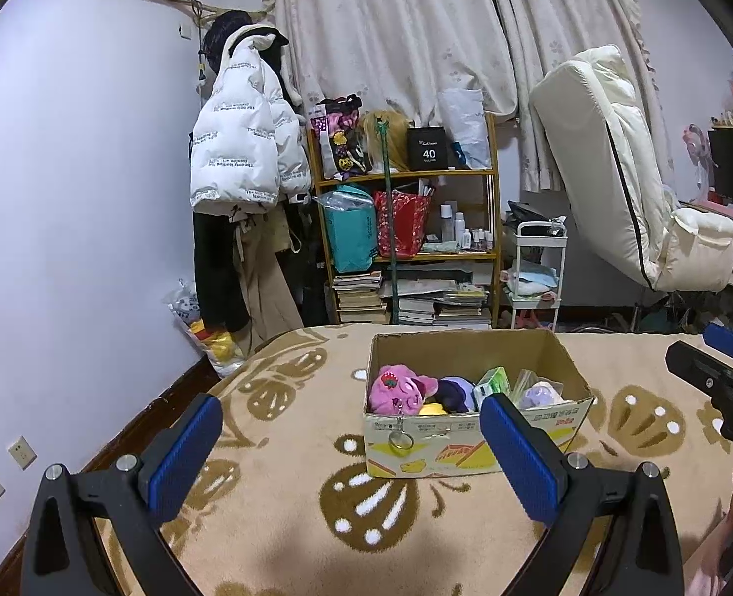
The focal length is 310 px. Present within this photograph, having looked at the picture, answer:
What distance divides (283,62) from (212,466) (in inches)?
55.99

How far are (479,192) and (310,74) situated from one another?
93.5 centimetres

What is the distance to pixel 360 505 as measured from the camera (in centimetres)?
27.8

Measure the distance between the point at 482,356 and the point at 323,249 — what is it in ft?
3.207

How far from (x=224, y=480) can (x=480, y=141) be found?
1.211 m

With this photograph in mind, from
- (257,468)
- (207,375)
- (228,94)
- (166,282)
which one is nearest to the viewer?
(257,468)

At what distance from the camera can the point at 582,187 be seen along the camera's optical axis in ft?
2.744

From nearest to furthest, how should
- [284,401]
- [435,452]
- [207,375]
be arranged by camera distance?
[435,452]
[284,401]
[207,375]

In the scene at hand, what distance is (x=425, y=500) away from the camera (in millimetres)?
278

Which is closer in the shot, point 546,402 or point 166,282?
point 546,402

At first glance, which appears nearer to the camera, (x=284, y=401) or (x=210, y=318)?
(x=284, y=401)

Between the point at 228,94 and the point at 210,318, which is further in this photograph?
the point at 210,318

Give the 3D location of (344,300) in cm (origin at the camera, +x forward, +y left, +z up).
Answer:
(125.6, 9.0, -0.9)

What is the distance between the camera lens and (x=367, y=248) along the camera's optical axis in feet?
3.810

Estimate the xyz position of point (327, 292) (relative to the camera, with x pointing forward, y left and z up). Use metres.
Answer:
(1.289, 0.162, 0.025)

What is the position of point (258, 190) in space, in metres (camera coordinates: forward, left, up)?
(0.839, 0.318, 0.323)

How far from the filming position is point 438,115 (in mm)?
1049

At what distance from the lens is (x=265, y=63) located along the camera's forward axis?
0.882 meters

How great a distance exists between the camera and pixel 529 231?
918 millimetres

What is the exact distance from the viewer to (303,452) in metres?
0.354

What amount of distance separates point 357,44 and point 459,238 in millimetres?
995

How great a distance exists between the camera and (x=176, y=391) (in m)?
1.088

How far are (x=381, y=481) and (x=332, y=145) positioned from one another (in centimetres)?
106.7
